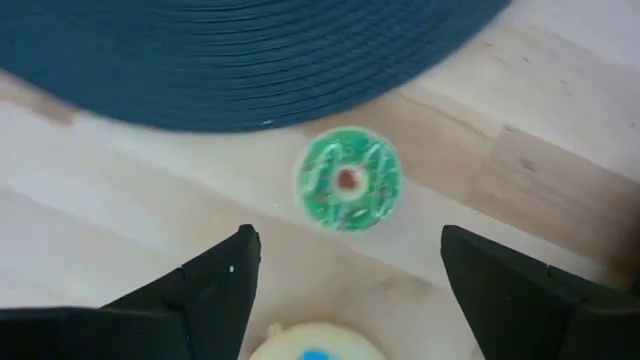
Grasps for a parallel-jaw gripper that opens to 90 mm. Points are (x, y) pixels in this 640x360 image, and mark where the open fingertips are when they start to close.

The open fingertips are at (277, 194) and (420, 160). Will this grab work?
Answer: Yes

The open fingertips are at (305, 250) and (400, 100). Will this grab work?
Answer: Yes

